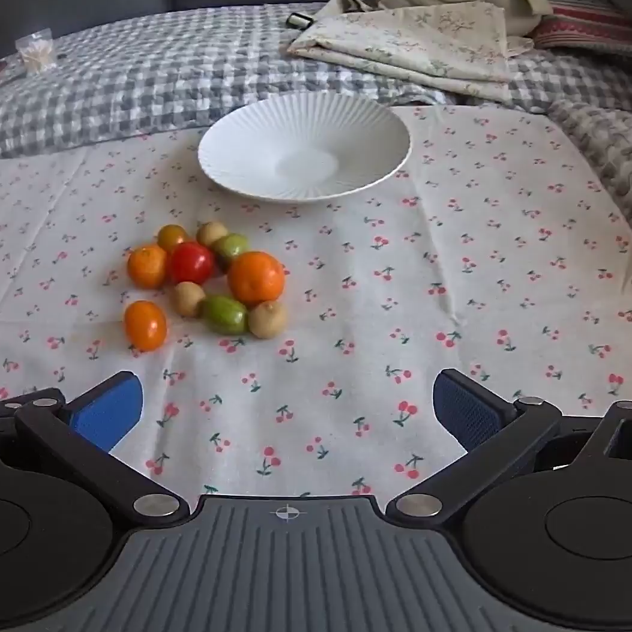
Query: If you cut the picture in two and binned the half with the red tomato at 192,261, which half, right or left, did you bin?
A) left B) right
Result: A
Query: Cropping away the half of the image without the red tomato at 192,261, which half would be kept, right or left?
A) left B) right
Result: A
